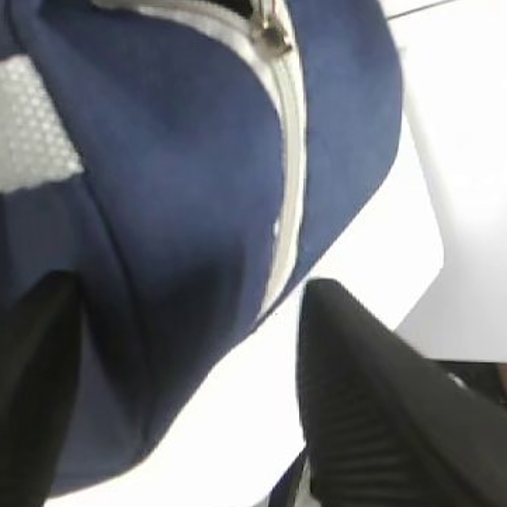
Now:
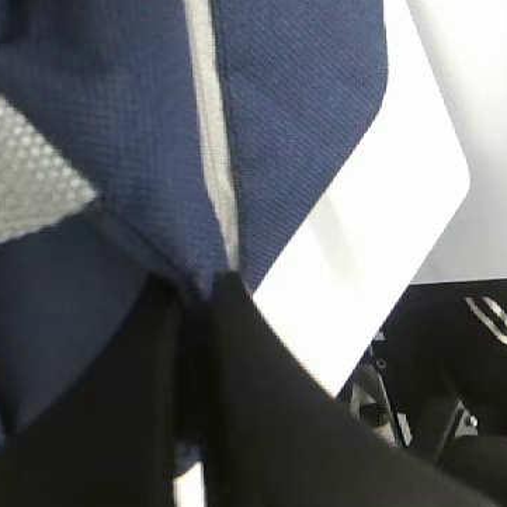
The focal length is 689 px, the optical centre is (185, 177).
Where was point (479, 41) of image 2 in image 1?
[462, 127]
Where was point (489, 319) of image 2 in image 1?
hidden
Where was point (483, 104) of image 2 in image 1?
[462, 187]
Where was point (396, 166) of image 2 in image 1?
[376, 238]
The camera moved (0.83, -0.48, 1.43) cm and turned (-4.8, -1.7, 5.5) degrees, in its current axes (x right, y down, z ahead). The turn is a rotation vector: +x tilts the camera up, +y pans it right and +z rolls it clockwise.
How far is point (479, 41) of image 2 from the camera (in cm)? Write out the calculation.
Match in image 1: (462, 127)
Lens distortion: small
Without the rotation = (462, 127) rotated by (4.8, 1.7, -5.5) degrees = (480, 39)
Shift in y = 39 - 41 = -2 px, too small to triangulate
Depth by eye ~ 72.8 cm
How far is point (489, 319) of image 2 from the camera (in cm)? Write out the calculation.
Match in image 1: hidden, so can't triangulate
Depth by eye ~ 91.9 cm
